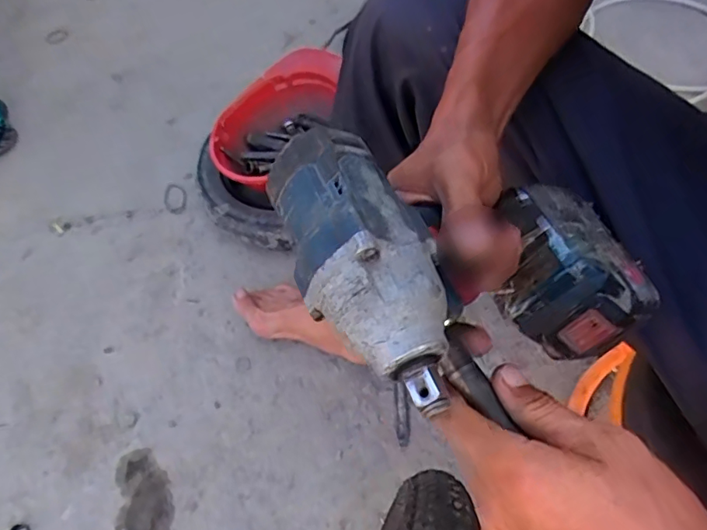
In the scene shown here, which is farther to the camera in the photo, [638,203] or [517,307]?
[638,203]

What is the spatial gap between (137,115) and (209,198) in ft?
1.819

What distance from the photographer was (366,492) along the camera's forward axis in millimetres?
672

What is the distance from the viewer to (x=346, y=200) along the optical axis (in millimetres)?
227

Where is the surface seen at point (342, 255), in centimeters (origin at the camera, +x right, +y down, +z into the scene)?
(-0.5, -0.4, 21.8)

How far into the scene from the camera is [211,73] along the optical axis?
1468 millimetres

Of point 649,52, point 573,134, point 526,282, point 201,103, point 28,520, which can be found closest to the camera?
point 526,282

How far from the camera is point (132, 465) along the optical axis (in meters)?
0.733

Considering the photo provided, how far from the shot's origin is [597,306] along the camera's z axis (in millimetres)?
317

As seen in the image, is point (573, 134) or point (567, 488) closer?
point (567, 488)

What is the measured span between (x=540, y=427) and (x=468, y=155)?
0.141m

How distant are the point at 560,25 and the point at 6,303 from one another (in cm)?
93.3

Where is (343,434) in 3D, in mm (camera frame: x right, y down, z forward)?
(-14, 236, 718)

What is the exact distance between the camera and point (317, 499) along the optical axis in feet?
2.220

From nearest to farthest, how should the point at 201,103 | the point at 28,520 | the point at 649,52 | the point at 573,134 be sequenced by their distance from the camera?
1. the point at 573,134
2. the point at 28,520
3. the point at 649,52
4. the point at 201,103

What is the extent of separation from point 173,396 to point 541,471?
0.679m

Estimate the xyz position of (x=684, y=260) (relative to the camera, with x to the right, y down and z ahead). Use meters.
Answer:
(0.253, -0.003, 0.392)

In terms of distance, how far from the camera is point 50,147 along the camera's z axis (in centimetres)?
118.2

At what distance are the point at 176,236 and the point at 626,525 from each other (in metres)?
0.859

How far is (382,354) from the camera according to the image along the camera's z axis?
0.211 metres

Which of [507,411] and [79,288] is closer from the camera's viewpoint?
[507,411]

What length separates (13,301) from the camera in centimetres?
88.2

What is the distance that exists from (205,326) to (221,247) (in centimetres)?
15.7
